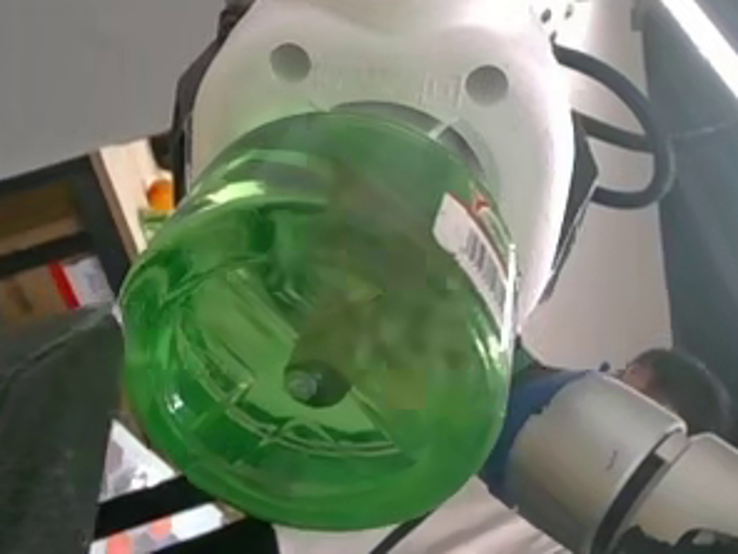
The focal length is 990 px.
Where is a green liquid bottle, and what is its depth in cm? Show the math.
Location: (317, 313)
Edges: (316, 113), (316, 527)
Size in the image = 527 - 113 = 414 px
True size ≈ 5.1 cm
Depth = focal length * true size / size in the image = 990 * 5.1 / 414 = 12.2 cm
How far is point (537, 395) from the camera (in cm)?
36.7
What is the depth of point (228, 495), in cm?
11.9
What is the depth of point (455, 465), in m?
0.115
